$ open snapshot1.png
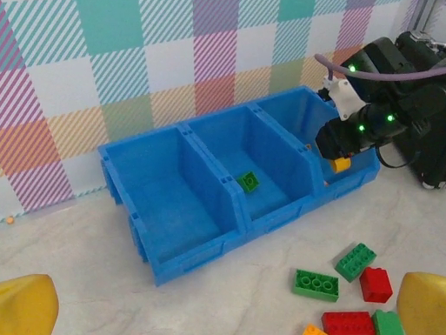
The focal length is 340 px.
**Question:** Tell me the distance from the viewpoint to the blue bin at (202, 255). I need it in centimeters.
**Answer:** That's 50.3cm.

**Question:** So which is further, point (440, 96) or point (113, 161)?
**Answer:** Point (113, 161) is deeper.

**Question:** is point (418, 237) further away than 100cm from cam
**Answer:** No.

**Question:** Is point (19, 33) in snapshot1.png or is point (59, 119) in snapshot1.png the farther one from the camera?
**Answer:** Point (59, 119) in snapshot1.png, by depth.

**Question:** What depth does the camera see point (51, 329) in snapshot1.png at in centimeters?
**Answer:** About 9.2cm from the camera.

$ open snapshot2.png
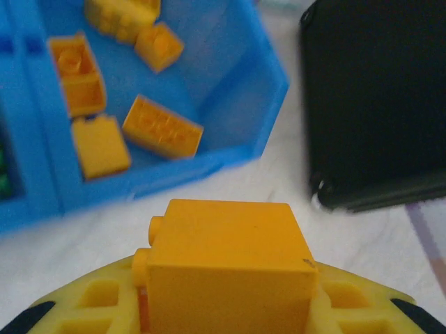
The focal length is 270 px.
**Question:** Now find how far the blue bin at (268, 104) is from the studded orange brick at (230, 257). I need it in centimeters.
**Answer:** About 15.3cm, straight-line.

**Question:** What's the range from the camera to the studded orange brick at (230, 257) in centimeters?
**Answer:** Somewhere near 6.4cm.

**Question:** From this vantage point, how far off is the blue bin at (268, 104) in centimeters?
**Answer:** Depth: 19.8cm.

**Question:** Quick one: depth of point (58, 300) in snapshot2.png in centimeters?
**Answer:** It's 6.2cm away.

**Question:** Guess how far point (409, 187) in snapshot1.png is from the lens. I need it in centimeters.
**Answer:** It's 68.7cm away.

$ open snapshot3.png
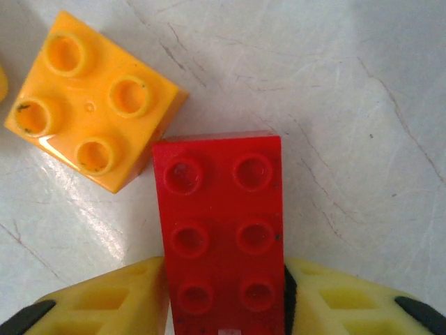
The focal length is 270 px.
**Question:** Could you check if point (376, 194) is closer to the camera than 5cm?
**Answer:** No.

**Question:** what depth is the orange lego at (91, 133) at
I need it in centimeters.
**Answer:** The camera is 6.6cm from the orange lego at (91, 133).

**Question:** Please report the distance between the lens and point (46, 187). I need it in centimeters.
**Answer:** About 8.8cm.

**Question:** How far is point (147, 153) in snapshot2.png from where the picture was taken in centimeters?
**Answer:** It's about 23.9cm away.

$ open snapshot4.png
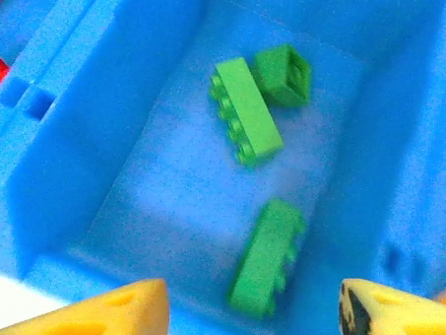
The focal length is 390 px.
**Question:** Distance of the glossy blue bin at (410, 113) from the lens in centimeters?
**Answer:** Somewhere near 16.5cm.

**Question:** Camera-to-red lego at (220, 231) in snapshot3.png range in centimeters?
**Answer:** Its depth is about 7.0cm.

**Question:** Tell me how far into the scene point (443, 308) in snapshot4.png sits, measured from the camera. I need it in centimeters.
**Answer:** That's 7.1cm.

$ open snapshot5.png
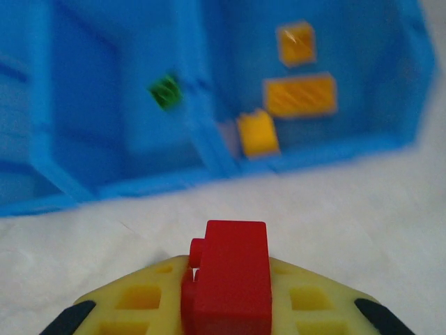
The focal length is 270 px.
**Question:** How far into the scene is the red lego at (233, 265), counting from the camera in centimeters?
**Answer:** Maybe 7.3cm.

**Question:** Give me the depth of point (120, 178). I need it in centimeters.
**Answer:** Close to 32.9cm.

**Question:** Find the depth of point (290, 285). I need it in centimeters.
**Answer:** I'd estimate 7.0cm.

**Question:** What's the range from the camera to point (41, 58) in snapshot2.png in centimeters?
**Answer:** I'd say 11.6cm.

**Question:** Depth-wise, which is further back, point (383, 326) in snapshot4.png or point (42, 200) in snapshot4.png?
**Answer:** Point (42, 200) in snapshot4.png, by depth.

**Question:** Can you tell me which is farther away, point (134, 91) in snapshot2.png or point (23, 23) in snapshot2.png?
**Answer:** It's point (134, 91) in snapshot2.png.

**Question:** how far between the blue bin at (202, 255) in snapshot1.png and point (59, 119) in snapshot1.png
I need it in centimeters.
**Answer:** Around 31.7cm.

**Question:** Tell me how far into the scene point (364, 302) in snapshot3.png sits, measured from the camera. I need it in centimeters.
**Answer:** The camera is 6.5cm from point (364, 302) in snapshot3.png.

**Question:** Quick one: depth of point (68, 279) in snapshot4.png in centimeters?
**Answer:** The camera is 18.3cm from point (68, 279) in snapshot4.png.

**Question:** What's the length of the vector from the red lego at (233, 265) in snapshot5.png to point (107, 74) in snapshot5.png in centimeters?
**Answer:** Looks like 33.3cm.

